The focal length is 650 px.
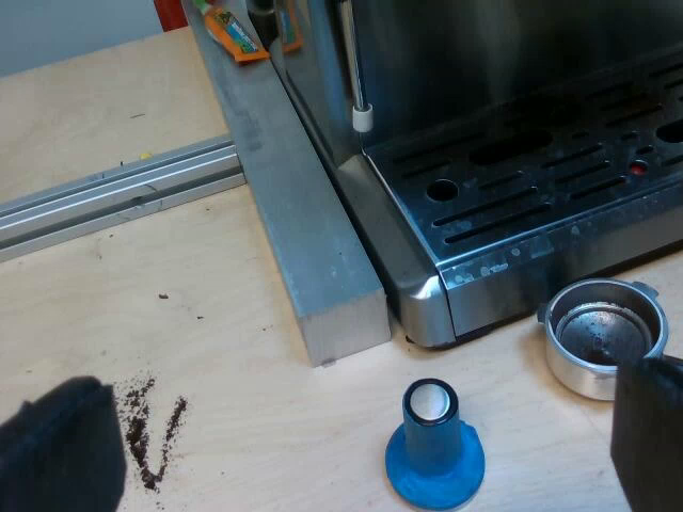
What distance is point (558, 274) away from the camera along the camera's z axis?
14.53 inches

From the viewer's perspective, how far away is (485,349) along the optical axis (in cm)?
38.1

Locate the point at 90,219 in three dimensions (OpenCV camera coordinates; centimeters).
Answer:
(-19.5, -4.0, 48.9)

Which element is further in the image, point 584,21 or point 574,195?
point 584,21

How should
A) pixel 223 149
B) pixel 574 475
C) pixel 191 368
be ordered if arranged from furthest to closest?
pixel 223 149 → pixel 191 368 → pixel 574 475

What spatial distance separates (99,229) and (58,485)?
1.401 feet

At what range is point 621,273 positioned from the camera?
0.40 meters

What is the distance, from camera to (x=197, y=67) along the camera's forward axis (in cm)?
63.3

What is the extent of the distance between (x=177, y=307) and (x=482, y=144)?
8.96 inches

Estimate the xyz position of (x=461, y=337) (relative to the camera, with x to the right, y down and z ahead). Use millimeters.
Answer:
(65, 38, 375)

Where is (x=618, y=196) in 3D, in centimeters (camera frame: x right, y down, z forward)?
(15.3, -4.3, 37.2)

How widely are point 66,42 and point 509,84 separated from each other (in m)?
0.58

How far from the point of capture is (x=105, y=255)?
0.47 metres

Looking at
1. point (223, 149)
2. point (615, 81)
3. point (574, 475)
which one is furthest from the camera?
point (223, 149)

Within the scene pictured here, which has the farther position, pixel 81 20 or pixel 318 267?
pixel 81 20

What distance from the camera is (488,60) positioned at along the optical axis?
414 mm

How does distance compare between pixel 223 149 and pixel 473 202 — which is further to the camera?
pixel 223 149

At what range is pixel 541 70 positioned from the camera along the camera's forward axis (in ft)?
1.43

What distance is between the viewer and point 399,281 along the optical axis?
357mm

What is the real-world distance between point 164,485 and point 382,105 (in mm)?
257

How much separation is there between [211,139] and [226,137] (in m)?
0.01

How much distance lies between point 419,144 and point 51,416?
355mm

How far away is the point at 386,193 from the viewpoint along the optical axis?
40.1cm
